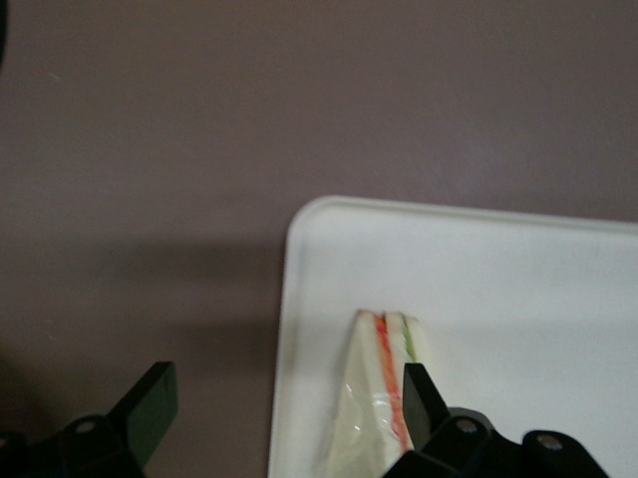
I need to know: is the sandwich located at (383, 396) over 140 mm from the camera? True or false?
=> true
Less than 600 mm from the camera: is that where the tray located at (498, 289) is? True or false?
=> true
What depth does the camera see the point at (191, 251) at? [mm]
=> roughly 290 mm
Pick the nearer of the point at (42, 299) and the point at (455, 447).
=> the point at (455, 447)
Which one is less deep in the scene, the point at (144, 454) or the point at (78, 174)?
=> the point at (144, 454)
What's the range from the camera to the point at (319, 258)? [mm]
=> roughly 286 mm
